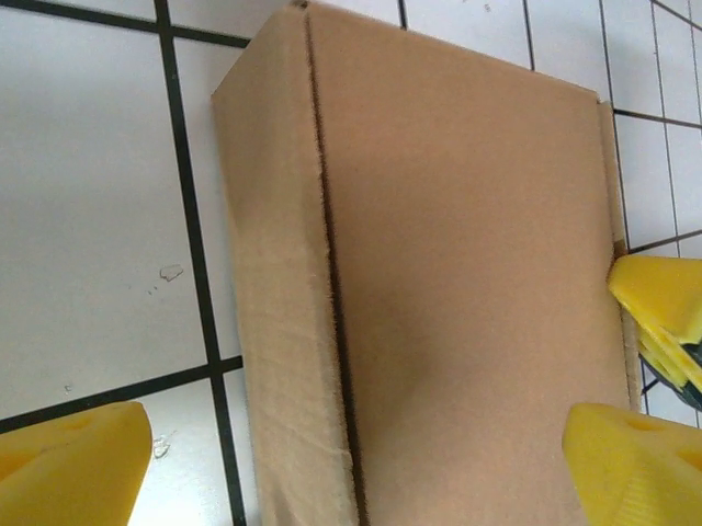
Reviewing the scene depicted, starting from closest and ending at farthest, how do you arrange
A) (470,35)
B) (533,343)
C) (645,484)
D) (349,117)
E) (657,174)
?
(645,484) < (349,117) < (533,343) < (470,35) < (657,174)

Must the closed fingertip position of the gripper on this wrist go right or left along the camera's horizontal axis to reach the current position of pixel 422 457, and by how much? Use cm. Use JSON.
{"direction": "right", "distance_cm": 1.8}

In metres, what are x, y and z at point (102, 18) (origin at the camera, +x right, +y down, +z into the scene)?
(-0.066, -0.066, 0.115)

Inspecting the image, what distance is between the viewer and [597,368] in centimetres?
17.4

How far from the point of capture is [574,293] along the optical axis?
0.17 m

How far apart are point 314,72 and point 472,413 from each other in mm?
101

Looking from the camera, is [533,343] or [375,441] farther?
[533,343]

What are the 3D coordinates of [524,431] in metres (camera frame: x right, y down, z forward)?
(0.058, 0.055, 0.142)

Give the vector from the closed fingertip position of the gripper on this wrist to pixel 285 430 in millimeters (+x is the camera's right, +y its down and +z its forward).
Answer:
(-18, 9, 20)

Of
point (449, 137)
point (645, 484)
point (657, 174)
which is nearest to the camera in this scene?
point (645, 484)

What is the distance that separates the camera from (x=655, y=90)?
1.155 ft

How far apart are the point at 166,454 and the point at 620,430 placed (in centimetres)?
11.0

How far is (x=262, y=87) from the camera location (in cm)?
10.5

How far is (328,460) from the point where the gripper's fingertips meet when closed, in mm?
13

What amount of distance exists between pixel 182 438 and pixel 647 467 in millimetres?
110

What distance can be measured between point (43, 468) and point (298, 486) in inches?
2.49

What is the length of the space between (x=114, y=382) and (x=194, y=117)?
78 mm

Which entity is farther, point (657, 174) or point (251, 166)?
point (657, 174)

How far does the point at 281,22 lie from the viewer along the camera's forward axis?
3.72 inches

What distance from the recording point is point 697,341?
151 mm

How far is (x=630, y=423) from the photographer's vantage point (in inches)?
3.12

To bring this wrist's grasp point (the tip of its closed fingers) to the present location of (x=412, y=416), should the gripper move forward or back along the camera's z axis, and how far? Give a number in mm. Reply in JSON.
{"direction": "forward", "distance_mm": 18}

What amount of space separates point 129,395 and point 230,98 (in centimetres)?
8.5

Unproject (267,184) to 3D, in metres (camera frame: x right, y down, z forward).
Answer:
(-0.020, -0.020, 0.108)

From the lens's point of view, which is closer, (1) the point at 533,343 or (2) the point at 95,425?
(2) the point at 95,425

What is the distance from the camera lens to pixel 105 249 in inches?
4.45

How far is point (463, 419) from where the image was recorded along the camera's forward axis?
124 millimetres
